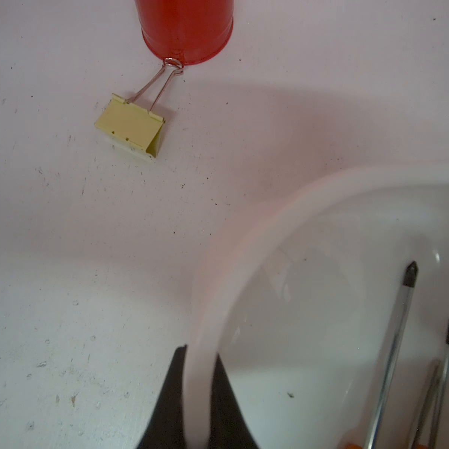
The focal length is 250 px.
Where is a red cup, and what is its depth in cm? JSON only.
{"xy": [186, 27], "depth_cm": 21.3}
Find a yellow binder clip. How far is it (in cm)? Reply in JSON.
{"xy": [131, 124], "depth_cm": 20.5}
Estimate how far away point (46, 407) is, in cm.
18.5
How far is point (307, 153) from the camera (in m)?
0.216
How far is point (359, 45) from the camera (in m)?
0.237
